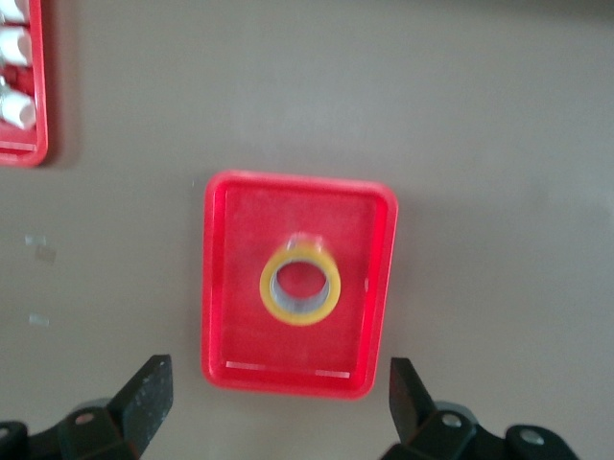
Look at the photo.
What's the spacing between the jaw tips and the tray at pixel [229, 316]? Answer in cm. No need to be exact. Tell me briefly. From the fingertips, the distance to the tray at pixel [229, 316] comes to 43 centimetres.
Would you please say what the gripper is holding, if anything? The gripper isn't holding anything; its jaws are open and empty.
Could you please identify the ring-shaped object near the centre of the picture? It is a roll of tape.
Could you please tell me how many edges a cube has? A cube has twelve edges.
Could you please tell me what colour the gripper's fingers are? The gripper's fingers are black.
